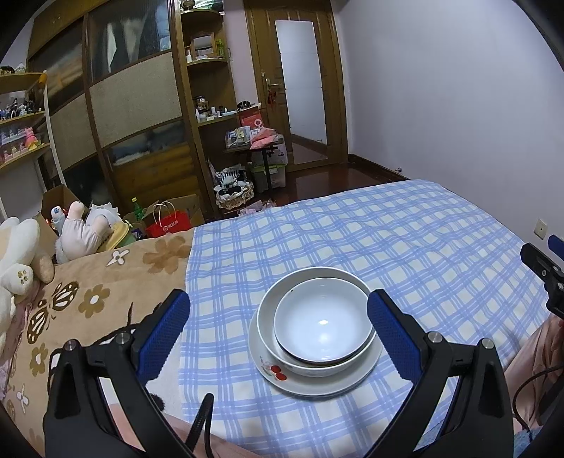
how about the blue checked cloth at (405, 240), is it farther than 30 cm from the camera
yes
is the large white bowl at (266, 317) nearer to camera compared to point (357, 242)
yes
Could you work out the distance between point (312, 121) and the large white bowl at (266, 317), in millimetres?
2180 mm
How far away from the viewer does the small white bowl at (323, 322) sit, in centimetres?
23.9 cm
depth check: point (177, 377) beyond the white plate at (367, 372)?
yes
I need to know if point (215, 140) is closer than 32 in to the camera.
no
